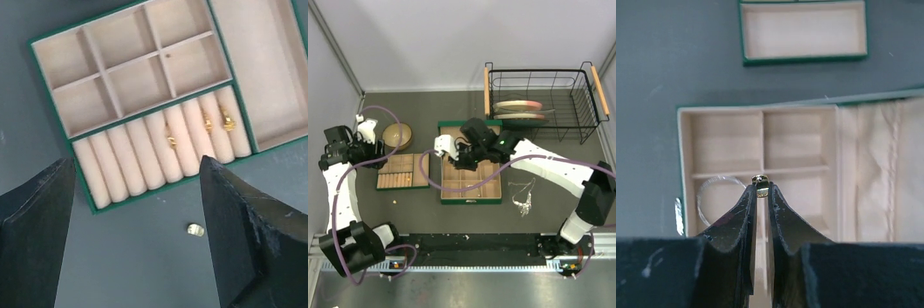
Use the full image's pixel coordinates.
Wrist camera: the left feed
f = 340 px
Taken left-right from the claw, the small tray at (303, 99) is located 14.8 centimeters right.
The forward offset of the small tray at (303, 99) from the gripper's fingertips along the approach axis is 12.9 centimeters.
